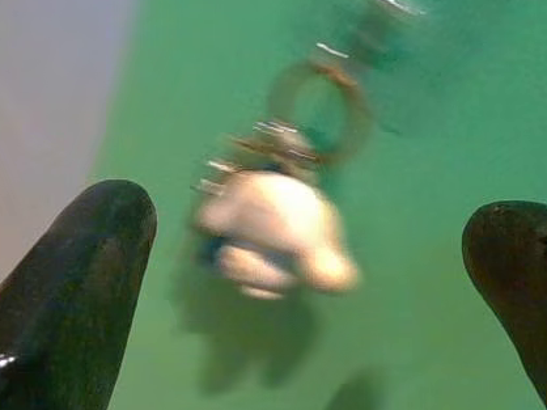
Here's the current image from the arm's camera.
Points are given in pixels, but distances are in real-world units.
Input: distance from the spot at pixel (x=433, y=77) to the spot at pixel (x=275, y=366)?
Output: around 11.4 centimeters
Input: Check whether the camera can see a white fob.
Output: yes
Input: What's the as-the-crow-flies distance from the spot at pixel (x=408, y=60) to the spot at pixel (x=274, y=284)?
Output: around 6.2 centimeters
